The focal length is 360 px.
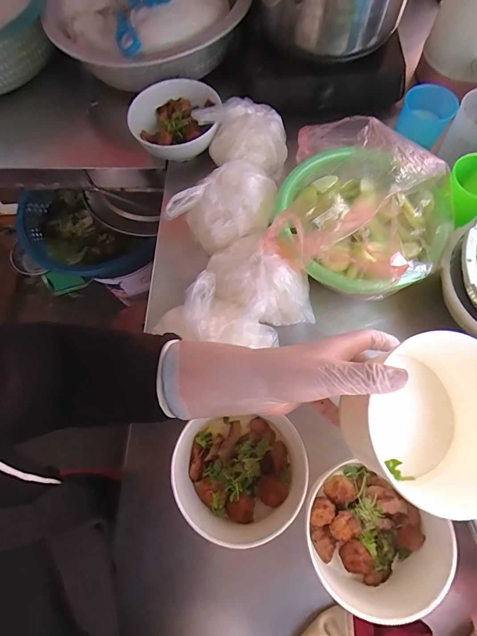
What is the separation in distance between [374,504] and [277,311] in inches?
9.60

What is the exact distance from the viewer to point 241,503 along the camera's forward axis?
38.8 cm

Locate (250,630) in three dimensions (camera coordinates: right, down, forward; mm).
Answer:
(13, 345, 394)

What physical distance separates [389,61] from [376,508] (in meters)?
0.730

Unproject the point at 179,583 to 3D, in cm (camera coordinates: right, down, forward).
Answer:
(-6.6, 30.1, 40.5)

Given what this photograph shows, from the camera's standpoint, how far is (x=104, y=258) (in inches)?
37.80

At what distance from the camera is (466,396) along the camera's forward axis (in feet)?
1.042

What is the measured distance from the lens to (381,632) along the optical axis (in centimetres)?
36.5

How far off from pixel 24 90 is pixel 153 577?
2.621 ft

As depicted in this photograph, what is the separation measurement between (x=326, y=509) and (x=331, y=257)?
0.294 metres

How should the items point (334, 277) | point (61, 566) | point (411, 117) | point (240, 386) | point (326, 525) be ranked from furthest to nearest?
point (411, 117)
point (334, 277)
point (326, 525)
point (240, 386)
point (61, 566)

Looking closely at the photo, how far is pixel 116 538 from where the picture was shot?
414 mm

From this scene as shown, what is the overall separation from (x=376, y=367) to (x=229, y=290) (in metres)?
0.236

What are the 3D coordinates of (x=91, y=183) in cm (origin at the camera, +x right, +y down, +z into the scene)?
(-26.6, -24.3, 64.4)

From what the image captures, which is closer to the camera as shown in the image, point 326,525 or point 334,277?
point 326,525

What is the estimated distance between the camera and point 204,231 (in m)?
0.502

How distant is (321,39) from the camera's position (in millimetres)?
579

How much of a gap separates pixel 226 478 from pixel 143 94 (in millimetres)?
600

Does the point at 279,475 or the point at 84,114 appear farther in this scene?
the point at 84,114

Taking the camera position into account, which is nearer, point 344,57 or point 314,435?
point 314,435

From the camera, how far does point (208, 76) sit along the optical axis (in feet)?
2.150

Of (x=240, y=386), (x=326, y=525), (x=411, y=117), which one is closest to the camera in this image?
(x=240, y=386)

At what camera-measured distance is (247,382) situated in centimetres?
27.7
